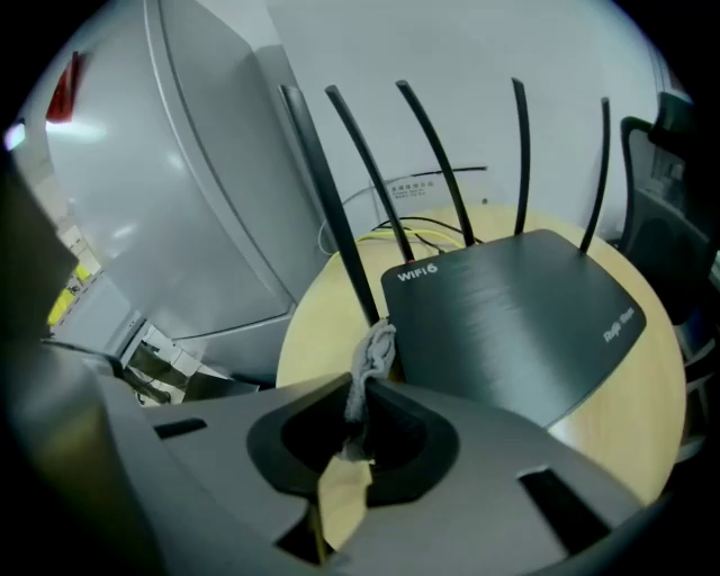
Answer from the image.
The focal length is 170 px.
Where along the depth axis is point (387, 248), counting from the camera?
301 mm.
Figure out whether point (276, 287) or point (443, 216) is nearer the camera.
Point (276, 287).
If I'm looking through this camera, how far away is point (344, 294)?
243 mm.
